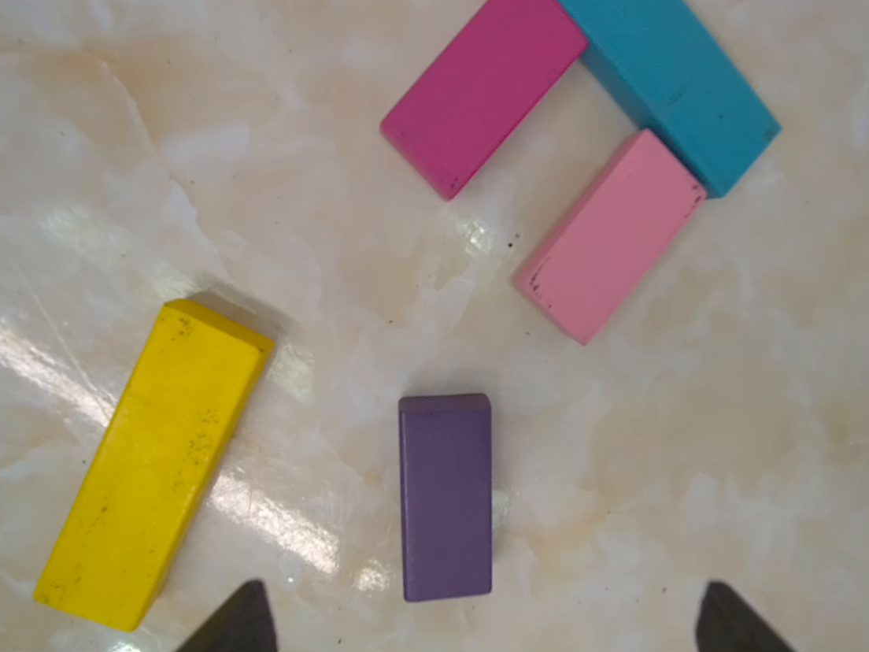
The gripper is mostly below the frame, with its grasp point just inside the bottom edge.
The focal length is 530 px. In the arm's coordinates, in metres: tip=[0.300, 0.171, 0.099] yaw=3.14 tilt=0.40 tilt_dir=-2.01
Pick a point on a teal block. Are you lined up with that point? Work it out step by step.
Teal block: pixel (654, 55)
Where the gripper would land: (457, 470)
Gap right in the picture ≈ 0.061 m
Gap up in the picture ≈ 0.120 m
Picture right, in the arm's axes = (cos(yaw), sin(yaw)) = (cos(3.14), sin(3.14)) = (-1.000, 0.002)
Picture up, in the arm's axes = (-sin(yaw), cos(yaw)) = (-0.002, -1.000)
Move = gap right * picture right + gap up * picture up = 0.061 * (-1.000, 0.002) + 0.120 * (-0.002, -1.000) = (-0.061, -0.120) m
Goal = tip + move = (0.300, 0.171) + (-0.061, -0.120) = (0.239, 0.051) m
Distance to move = sqrt((-0.061)^2 + (-0.120)^2) = 0.135 m
Lined up (within 0.02 m)? 0.135 >= 0.02, so no
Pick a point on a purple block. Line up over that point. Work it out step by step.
Purple block: pixel (444, 423)
Where the gripper would land: (457, 470)
Gap right in the picture ≈ -0.004 m
Gap up in the picture ≈ 0.015 m
Picture right, in the arm's axes = (cos(yaw), sin(yaw)) = (cos(3.14), sin(3.14)) = (-1.000, 0.002)
Picture up, in the arm's axes = (-sin(yaw), cos(yaw)) = (-0.002, -1.000)
Move = gap right * picture right + gap up * picture up = -0.004 * (-1.000, 0.002) + 0.015 * (-0.002, -1.000) = (0.004, -0.015) m
Goal = tip + move = (0.300, 0.171) + (0.004, -0.015) = (0.304, 0.156) m
Distance to move = sqrt(0.004^2 + (-0.015)^2) = 0.016 m
Lined up before the move (within 0.02 m)? 0.016 < 0.02, so yes
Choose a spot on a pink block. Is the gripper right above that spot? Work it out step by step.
Pink block: pixel (518, 46)
Where the gripper would land: (457, 470)
Gap right in the picture ≈ 0.019 m
Gap up in the picture ≈ 0.120 m
Picture right, in the arm's axes = (cos(yaw), sin(yaw)) = (cos(3.14), sin(3.14)) = (-1.000, 0.002)
Picture up, in the arm's axes = (-sin(yaw), cos(yaw)) = (-0.002, -1.000)
Move = gap right * picture right + gap up * picture up = 0.019 * (-1.000, 0.002) + 0.120 * (-0.002, -1.000) = (-0.019, -0.120) m
Goal = tip + move = (0.300, 0.171) + (-0.019, -0.120) = (0.281, 0.051) m
Distance to move = sqrt((-0.019)^2 + (-0.120)^2) = 0.121 m
Lined up (within 0.02 m)? 0.121 >= 0.02, so no
